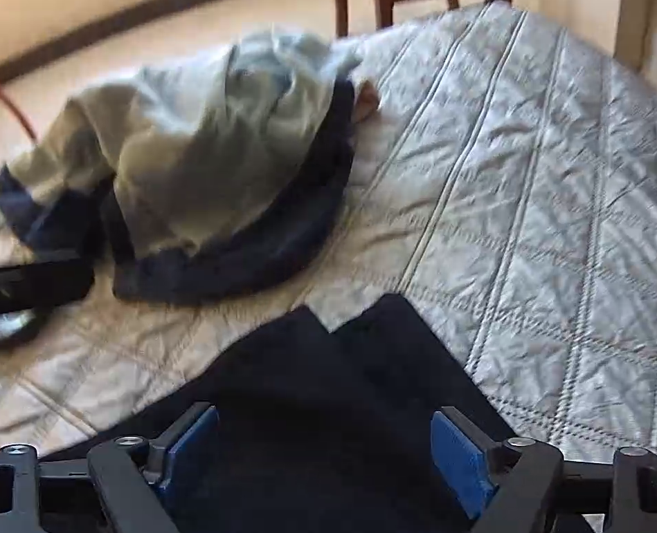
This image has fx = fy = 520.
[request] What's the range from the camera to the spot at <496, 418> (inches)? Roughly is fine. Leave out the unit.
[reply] 9
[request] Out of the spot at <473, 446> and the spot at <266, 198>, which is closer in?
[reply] spot at <473, 446>
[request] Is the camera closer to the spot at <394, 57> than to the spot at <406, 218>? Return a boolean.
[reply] false
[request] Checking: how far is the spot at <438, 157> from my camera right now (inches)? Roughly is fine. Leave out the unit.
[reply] 14
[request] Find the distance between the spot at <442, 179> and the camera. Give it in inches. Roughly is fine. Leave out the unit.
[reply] 13
